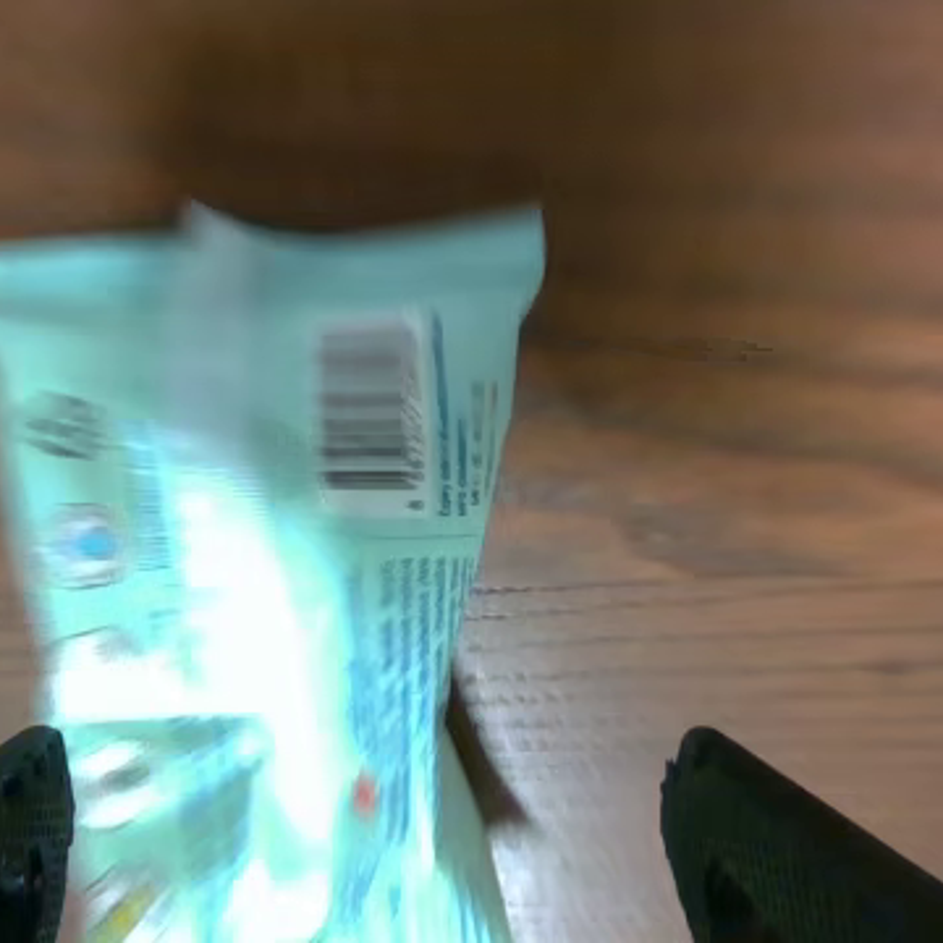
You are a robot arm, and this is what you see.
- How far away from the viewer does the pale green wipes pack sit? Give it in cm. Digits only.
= 12.1
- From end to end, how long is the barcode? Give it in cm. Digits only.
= 2.7
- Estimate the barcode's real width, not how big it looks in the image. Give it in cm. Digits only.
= 1.4
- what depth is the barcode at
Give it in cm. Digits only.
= 12.1
